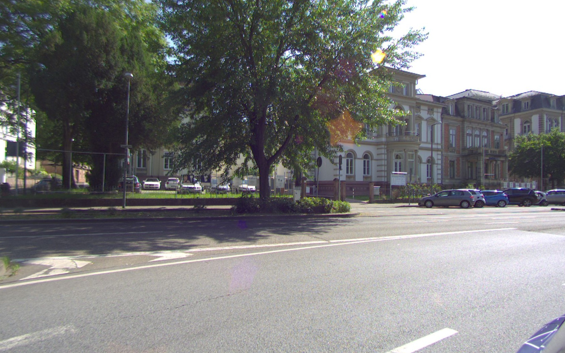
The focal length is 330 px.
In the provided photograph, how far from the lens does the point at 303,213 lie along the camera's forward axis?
53.5 ft

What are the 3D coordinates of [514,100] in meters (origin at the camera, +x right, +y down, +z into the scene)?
(43.56, -13.80, 64.44)

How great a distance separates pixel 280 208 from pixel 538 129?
64.0 m

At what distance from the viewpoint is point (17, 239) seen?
27.1 ft

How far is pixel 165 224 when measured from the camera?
11773mm

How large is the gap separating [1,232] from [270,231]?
7.83 m

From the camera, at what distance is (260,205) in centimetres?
1664

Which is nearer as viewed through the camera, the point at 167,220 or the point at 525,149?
the point at 167,220

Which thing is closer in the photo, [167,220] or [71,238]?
[71,238]

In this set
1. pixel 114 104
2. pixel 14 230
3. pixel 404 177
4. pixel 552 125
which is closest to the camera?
pixel 14 230

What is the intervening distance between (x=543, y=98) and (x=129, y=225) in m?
72.6

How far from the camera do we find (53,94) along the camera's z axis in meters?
18.5

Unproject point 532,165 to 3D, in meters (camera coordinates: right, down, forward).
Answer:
(36.79, -1.52, 50.55)

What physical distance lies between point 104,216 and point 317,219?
8.96 metres

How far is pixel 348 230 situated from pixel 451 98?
41.6 metres

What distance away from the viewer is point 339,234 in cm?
979

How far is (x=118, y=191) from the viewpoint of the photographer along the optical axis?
24800 mm

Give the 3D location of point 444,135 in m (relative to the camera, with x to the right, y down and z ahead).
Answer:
(21.17, -5.17, 44.52)

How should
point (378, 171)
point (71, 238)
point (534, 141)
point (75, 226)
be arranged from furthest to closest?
1. point (534, 141)
2. point (378, 171)
3. point (75, 226)
4. point (71, 238)

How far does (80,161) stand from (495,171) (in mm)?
54534

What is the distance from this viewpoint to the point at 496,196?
1182 inches

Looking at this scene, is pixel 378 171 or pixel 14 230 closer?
pixel 14 230

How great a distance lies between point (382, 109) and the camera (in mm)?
16329
